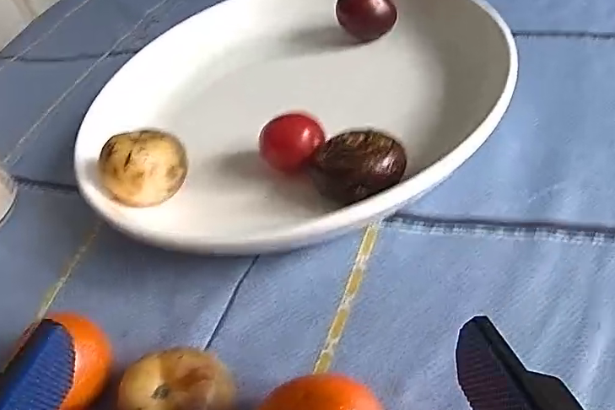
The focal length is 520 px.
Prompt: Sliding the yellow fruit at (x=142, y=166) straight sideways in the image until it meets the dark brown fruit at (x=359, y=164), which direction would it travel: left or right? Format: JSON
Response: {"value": "right"}

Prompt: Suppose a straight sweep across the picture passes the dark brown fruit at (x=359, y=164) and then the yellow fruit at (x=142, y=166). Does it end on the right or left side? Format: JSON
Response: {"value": "left"}

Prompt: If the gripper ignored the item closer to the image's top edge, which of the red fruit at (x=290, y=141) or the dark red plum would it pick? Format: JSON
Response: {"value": "the red fruit"}

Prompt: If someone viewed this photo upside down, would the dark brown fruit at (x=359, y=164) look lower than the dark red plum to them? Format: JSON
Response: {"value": "no"}

